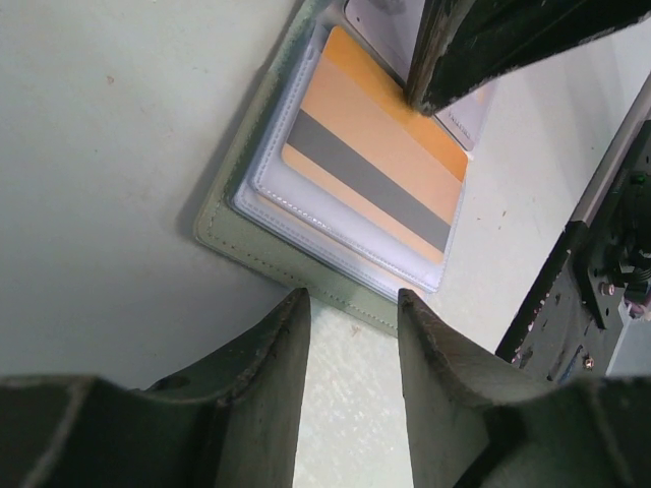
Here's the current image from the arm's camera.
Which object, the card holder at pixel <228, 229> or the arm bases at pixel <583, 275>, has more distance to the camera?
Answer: arm bases
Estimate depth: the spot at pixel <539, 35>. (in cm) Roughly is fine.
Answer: 14
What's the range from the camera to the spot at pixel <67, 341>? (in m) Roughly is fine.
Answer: 0.11
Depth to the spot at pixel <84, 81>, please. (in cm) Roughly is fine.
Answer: 11
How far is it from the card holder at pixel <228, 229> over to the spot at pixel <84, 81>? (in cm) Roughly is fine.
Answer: 5
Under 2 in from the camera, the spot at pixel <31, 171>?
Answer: No
